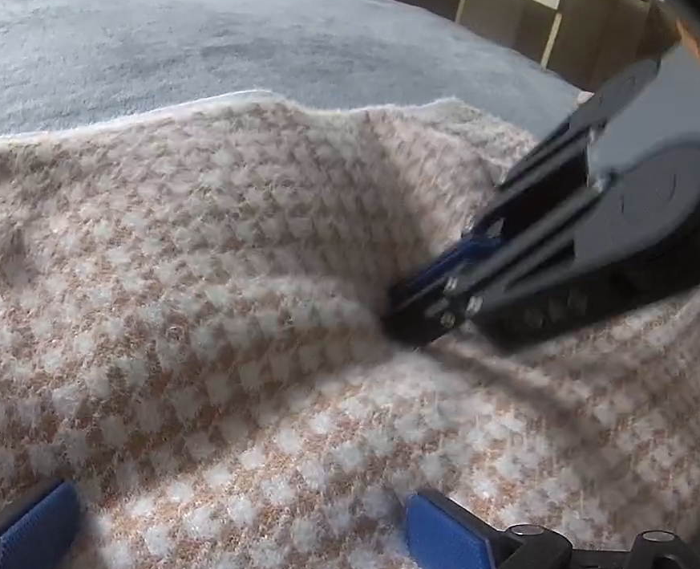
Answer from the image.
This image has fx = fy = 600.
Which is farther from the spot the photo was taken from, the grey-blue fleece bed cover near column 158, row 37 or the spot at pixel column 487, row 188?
grey-blue fleece bed cover near column 158, row 37

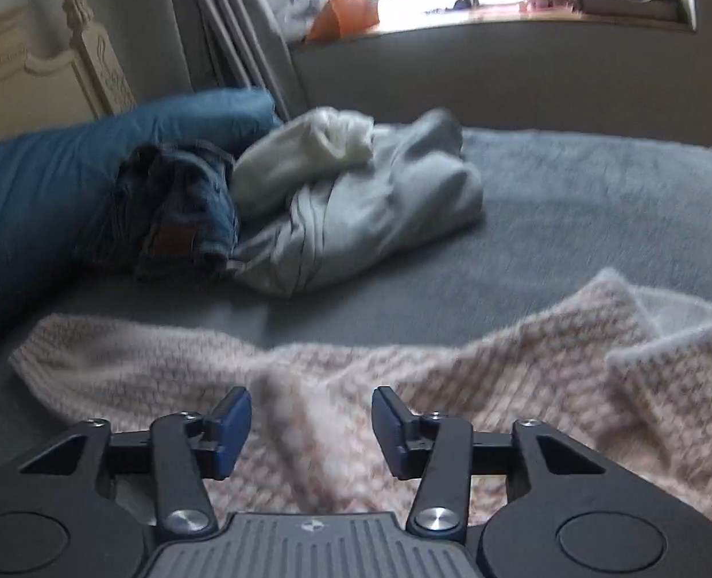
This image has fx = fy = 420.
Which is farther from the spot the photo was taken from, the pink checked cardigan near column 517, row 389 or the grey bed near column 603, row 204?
grey bed

